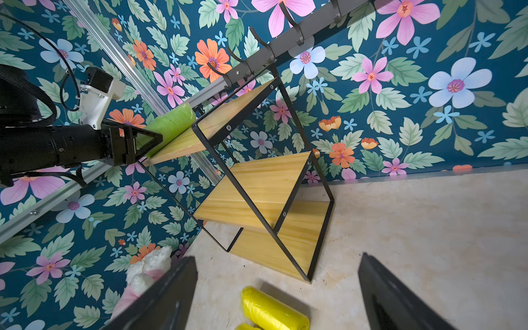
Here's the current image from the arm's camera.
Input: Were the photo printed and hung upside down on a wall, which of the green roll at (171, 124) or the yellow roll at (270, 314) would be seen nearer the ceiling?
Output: the yellow roll
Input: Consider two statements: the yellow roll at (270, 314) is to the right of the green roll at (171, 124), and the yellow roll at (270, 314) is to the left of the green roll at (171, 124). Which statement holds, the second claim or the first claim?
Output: the first claim
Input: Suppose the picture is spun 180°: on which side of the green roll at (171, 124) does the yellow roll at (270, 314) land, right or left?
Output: left
